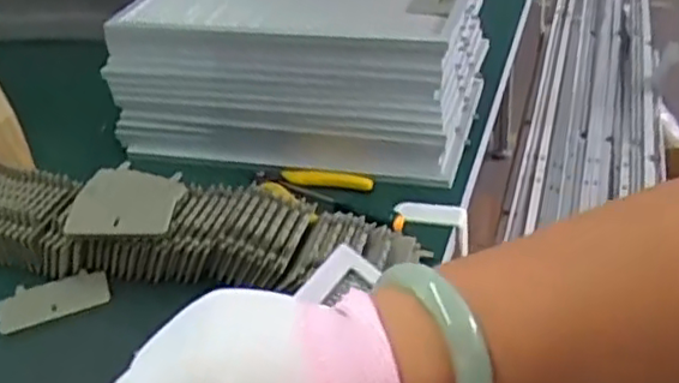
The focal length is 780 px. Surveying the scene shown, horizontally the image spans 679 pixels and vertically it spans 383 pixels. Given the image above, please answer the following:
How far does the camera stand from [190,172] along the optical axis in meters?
0.784

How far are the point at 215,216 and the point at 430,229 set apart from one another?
181 millimetres

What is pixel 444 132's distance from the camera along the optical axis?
67.2 cm

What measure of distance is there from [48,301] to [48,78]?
0.520m

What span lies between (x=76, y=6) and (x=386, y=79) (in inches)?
23.85

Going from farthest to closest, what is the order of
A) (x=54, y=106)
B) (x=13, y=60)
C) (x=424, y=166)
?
(x=13, y=60), (x=54, y=106), (x=424, y=166)

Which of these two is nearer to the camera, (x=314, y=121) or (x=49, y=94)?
(x=314, y=121)

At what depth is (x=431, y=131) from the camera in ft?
2.217

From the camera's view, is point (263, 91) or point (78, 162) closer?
point (263, 91)

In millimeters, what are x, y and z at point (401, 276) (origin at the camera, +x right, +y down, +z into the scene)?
(24, 33, 301)

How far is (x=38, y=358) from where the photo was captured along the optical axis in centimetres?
56.1

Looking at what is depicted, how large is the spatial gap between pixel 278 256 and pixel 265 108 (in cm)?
19.4

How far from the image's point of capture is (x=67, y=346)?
56.8 centimetres

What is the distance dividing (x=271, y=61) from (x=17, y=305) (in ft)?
0.991

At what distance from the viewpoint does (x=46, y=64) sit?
108.7 cm

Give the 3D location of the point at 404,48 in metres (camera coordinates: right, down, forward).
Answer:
(0.055, -0.120, 0.651)

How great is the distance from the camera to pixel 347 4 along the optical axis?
857 millimetres

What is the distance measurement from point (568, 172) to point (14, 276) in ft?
2.117

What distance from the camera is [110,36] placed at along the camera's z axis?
751 mm

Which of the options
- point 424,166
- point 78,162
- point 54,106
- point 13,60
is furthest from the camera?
point 13,60

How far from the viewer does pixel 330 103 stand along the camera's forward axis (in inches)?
27.64

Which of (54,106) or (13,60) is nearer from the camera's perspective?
(54,106)

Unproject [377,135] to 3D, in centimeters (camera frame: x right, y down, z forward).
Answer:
(3.4, -5.1, 69.6)
